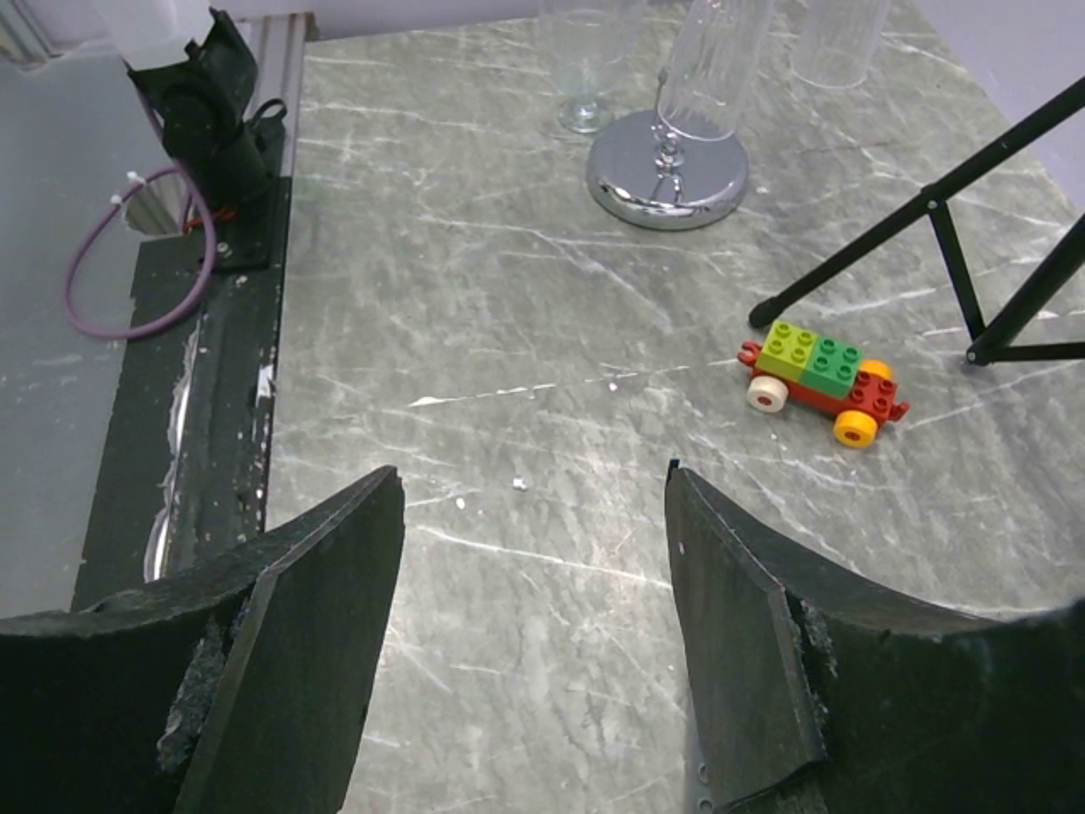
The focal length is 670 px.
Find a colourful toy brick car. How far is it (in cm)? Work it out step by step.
Pixel: (804, 365)
Edge pixels: (739, 351), (901, 417)
Size in pixels = sqrt((901 - 739)**2 + (417 - 351)**2) = 175 px
Actual size ~ 12.0 cm
Depth = focal length * actual size / size in pixels = 670 * 12.0 / 175 = 45.9 cm
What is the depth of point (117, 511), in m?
0.452
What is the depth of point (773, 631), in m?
0.074
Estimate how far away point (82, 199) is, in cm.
61.7
